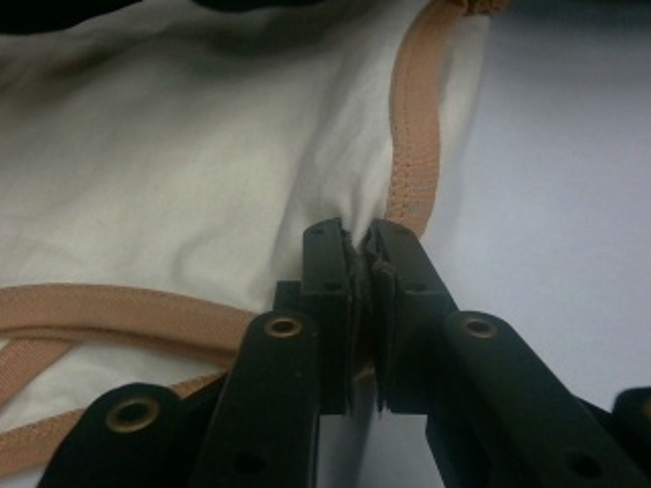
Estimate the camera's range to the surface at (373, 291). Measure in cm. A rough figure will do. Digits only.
9

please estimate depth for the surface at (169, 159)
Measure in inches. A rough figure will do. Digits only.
5

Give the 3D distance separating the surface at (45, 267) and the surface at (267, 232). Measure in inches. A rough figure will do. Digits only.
2

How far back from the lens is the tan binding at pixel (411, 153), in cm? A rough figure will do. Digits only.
11

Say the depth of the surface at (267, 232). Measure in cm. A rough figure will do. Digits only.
11

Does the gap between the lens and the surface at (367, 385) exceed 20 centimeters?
nope

